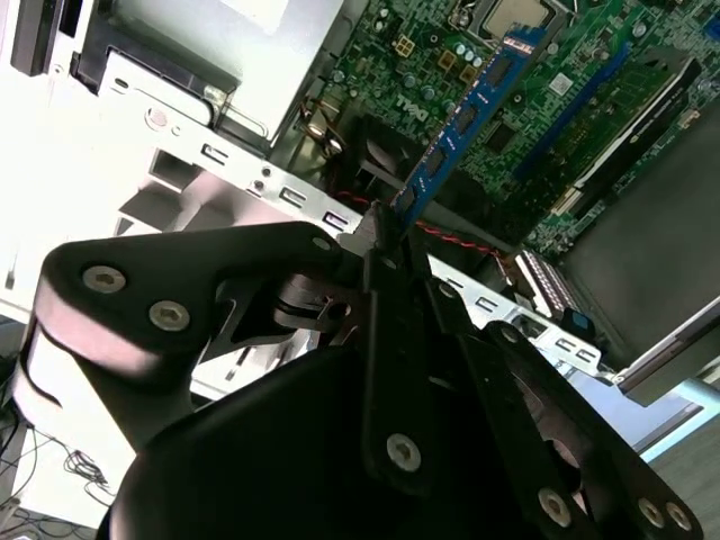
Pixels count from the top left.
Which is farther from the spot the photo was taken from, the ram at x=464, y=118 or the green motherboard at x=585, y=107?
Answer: The green motherboard
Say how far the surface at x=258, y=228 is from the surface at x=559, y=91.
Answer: 0.293 metres
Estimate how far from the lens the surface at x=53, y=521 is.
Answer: 1.972 metres
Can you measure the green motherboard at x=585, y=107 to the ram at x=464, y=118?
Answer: 0.213 metres
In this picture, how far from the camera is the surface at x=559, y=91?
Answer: 0.317 metres
